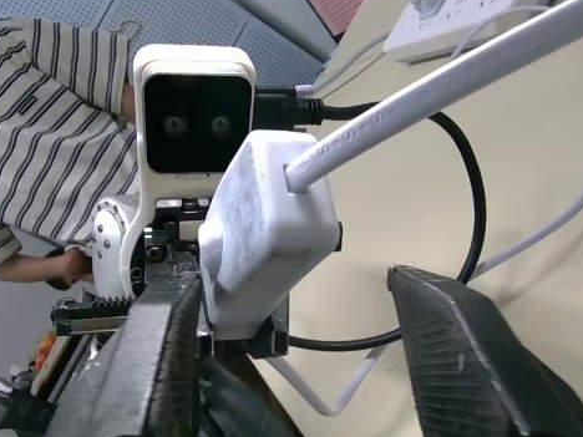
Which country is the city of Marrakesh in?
Marrakesh is in Morocco.
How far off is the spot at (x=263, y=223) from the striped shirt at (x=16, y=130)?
105.3 cm
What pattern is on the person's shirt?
The person's shirt has dark stripes on a light background.
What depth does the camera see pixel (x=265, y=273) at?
9.2 cm
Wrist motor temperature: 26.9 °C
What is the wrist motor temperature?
The wrist motor temperature is 26.9 °C.
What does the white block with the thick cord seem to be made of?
It seems to be made of hard plastic.
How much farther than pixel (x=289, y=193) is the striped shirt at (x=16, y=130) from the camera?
87.3 cm
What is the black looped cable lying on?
The black looped cable is lying on the pale tabletop.
